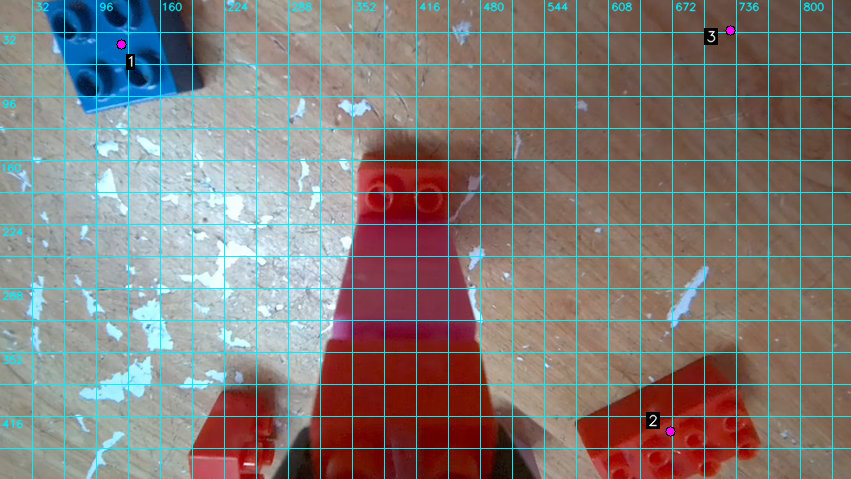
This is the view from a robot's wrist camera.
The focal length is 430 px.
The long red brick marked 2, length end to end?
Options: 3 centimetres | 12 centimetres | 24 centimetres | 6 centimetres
6 centimetres
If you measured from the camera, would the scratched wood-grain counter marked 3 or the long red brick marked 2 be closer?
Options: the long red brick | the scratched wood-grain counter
the scratched wood-grain counter
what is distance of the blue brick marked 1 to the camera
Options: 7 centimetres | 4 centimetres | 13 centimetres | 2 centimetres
13 centimetres
